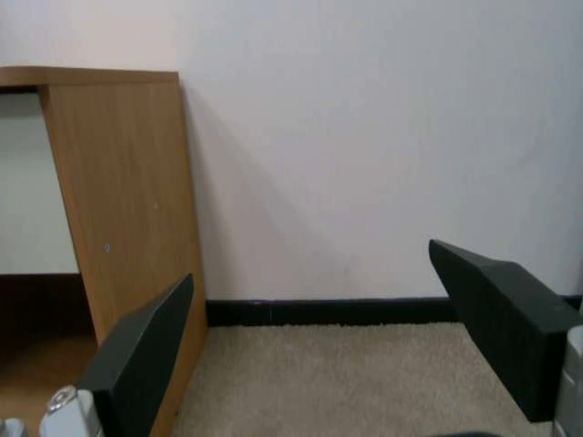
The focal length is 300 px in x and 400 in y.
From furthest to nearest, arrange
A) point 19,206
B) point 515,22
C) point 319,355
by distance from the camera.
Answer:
point 319,355 → point 515,22 → point 19,206

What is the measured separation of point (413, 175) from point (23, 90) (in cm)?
58.8

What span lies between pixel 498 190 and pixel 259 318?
1.825ft

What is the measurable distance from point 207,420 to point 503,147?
0.677 metres

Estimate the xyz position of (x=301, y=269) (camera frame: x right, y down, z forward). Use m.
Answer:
(0.021, 0.083, 0.678)

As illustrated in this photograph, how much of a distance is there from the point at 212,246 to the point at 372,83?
433mm

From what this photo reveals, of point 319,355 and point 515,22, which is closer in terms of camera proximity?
point 515,22

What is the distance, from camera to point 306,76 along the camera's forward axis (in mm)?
560

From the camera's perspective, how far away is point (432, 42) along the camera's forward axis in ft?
1.699

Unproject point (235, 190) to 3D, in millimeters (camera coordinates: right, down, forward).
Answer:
(-123, -49, 642)

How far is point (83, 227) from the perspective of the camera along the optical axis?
0.333m

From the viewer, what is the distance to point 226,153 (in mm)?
621

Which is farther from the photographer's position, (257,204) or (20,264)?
(257,204)

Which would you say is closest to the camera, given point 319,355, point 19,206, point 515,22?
point 19,206

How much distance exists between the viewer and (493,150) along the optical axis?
0.557 m

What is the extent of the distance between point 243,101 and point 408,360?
531mm

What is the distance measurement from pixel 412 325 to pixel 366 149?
340mm

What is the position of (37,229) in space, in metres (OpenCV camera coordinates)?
(-0.279, 0.007, 0.319)

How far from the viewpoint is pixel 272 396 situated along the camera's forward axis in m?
0.580

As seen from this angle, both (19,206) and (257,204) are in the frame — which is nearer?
(19,206)

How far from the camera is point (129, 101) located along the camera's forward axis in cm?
42.6

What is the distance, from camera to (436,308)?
65.6 cm

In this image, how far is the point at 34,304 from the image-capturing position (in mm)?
652
